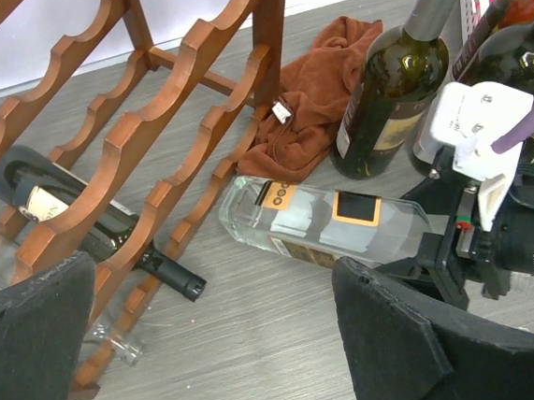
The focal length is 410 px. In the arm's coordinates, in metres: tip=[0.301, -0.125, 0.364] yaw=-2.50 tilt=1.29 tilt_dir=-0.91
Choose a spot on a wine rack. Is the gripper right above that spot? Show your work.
Wine rack: pixel (132, 146)
Where the gripper would land: (240, 349)
Gap right in the image ≈ -0.067 m
Gap up in the image ≈ 0.119 m
Image right, in the arm's axes = (cos(yaw), sin(yaw)) = (cos(-2.50), sin(-2.50)) = (-0.801, -0.598)
Image up, in the arm's axes = (-sin(yaw), cos(yaw)) = (0.598, -0.801)
Move = gap right × image right + gap up × image up = -0.067 × (-0.801, -0.598) + 0.119 × (0.598, -0.801) = (0.125, -0.055) m
Goal = tip + move = (0.301, -0.125) + (0.125, -0.055) = (0.426, -0.180) m
Distance to move = √(0.125² + (-0.055)²) = 0.137 m
Lined up (within 0.02 m)? 0.137 ≥ 0.02, so no
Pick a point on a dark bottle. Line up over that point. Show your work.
Dark bottle: pixel (47, 205)
Where the gripper would land: (240, 349)
Gap right in the image ≈ -0.217 m
Gap up in the image ≈ 0.154 m
Image right, in the arm's axes = (cos(yaw), sin(yaw)) = (cos(-2.50), sin(-2.50)) = (-0.801, -0.598)
Image up, in the arm's axes = (-sin(yaw), cos(yaw)) = (0.598, -0.801)
Move = gap right × image right + gap up × image up = -0.217 × (-0.801, -0.598) + 0.154 × (0.598, -0.801) = (0.266, 0.006) m
Goal = tip + move = (0.301, -0.125) + (0.266, 0.006) = (0.567, -0.119) m
Distance to move = √(0.266² + 0.006²) = 0.266 m
Lined up before the move (within 0.02 m)? 0.266 ≥ 0.02, so no
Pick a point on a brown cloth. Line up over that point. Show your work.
Brown cloth: pixel (310, 91)
Where the gripper would land: (240, 349)
Gap right in the image ≈ 0.101 m
Gap up in the image ≈ 0.319 m
Image right, in the arm's axes = (cos(yaw), sin(yaw)) = (cos(-2.50), sin(-2.50)) = (-0.801, -0.598)
Image up, in the arm's axes = (-sin(yaw), cos(yaw)) = (0.598, -0.801)
Move = gap right × image right + gap up × image up = 0.101 × (-0.801, -0.598) + 0.319 × (0.598, -0.801) = (0.110, -0.316) m
Goal = tip + move = (0.301, -0.125) + (0.110, -0.316) = (0.411, -0.441) m
Distance to move = √(0.110² + (-0.316)²) = 0.335 m
Lined up before the move (within 0.02 m)? 0.335 ≥ 0.02, so no
